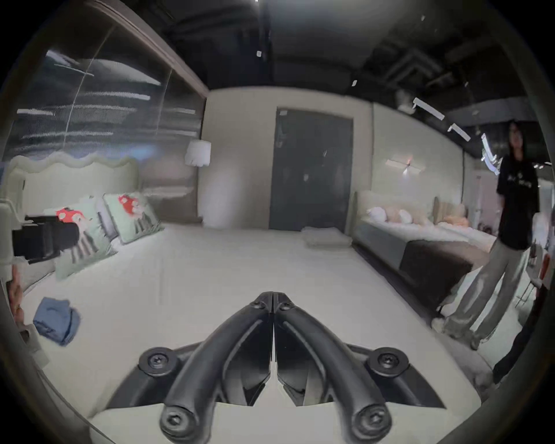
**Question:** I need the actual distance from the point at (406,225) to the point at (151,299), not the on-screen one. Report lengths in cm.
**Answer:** Close to 298.9 cm.

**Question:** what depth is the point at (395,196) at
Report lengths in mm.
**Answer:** Around 2631 mm.

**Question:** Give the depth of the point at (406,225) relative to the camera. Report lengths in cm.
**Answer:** I'd say 208.4 cm.

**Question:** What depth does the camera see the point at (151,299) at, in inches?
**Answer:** Maybe 15.8 in.

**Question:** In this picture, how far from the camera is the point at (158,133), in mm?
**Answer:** It's 1485 mm away.

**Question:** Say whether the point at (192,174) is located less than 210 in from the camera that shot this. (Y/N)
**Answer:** Y

